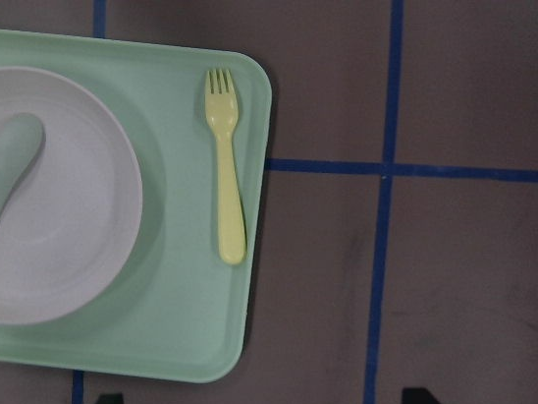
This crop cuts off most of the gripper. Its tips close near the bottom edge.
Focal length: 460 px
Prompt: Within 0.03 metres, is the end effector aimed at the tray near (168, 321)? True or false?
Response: false

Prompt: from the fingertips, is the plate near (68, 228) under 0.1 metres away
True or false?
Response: false

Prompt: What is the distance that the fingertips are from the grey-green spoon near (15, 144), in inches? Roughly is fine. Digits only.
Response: 12

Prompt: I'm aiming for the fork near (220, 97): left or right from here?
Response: left

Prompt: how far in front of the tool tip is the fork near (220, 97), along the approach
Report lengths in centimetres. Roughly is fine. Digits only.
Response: 22

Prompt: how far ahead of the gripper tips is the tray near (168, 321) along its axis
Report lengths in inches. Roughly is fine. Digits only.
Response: 8

